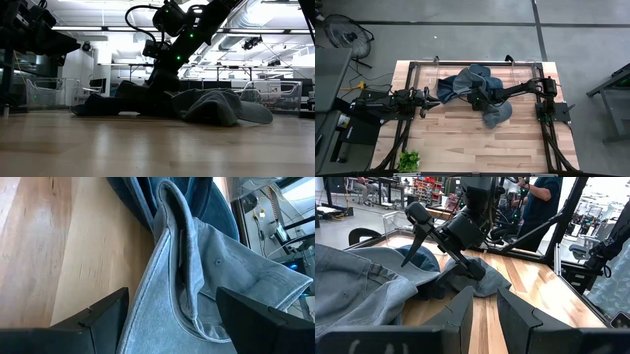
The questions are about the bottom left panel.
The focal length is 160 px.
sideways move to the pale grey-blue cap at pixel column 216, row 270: 57 millimetres to the right
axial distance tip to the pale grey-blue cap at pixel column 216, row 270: 86 millimetres
